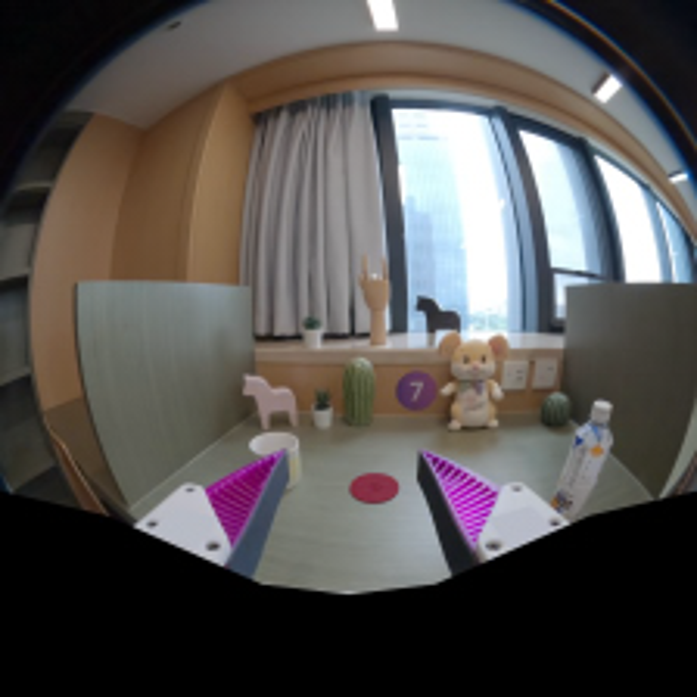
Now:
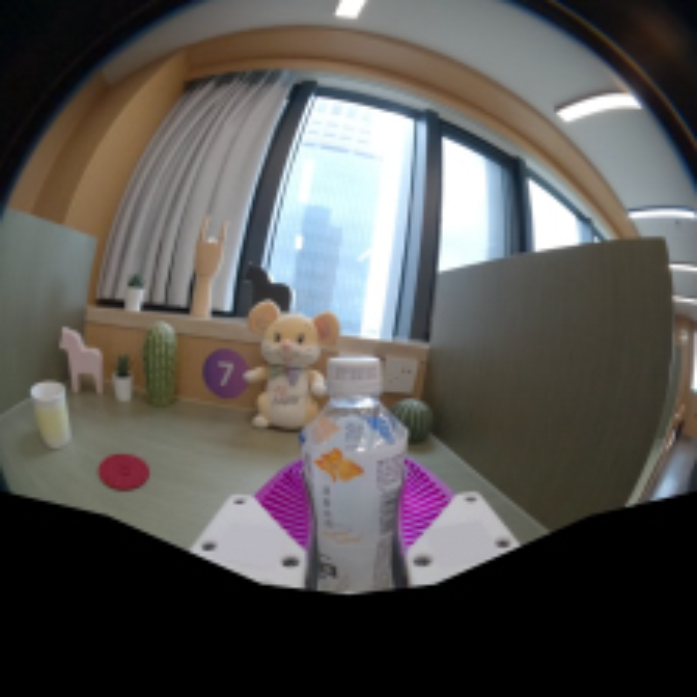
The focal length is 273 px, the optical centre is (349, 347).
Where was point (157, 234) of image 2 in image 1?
[303, 271]
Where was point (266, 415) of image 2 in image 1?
[459, 420]
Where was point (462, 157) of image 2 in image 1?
[538, 145]
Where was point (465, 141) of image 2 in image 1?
[535, 130]
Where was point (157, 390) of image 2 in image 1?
[361, 414]
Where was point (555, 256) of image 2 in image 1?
[644, 288]
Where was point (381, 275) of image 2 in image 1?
[504, 274]
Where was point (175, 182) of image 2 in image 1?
[304, 218]
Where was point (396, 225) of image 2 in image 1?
[507, 225]
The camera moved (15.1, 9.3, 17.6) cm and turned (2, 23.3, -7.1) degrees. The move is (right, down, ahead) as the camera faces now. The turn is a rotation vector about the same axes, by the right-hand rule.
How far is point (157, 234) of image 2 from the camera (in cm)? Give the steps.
Match in image 1: (303, 271)
Lens distortion: too large to triangulate
Depth: about 73.3 cm
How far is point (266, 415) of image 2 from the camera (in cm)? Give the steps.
Match in image 1: (459, 420)
Lens distortion: too large to triangulate
Depth: about 52.7 cm
